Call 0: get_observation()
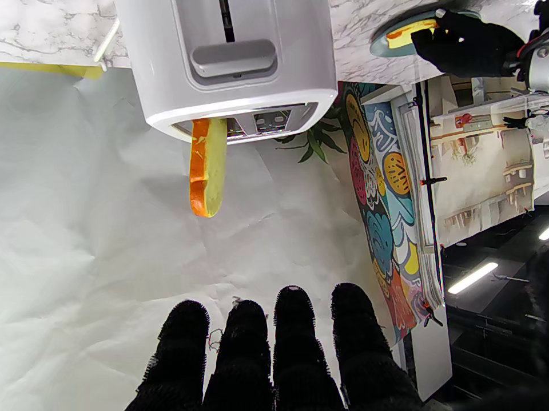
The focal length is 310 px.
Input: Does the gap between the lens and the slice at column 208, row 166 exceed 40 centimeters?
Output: no
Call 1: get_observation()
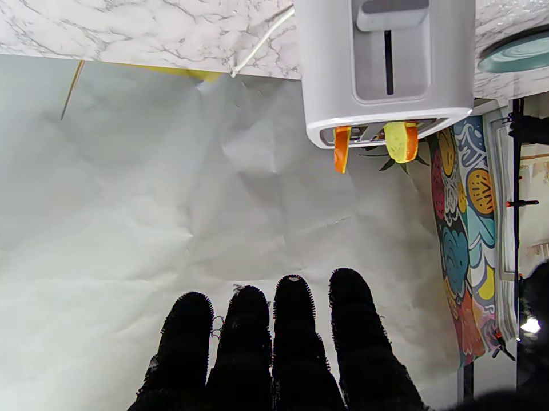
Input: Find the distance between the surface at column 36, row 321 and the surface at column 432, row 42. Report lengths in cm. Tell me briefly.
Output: approx 83 centimeters
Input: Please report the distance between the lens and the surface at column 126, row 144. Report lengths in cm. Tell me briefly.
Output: Approximately 75 centimeters.
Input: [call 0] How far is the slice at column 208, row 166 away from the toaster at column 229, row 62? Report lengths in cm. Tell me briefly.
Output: roughly 9 centimeters
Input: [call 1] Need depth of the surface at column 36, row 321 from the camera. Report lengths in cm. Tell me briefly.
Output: About 67 centimeters.
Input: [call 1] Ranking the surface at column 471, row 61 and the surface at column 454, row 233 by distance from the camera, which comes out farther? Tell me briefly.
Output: The surface at column 454, row 233 is the farther one.
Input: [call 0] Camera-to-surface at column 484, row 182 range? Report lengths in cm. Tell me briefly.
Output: It's 273 centimeters away.
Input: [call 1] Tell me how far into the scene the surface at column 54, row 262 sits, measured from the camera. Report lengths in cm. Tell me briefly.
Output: The surface at column 54, row 262 sits about 68 centimeters away.
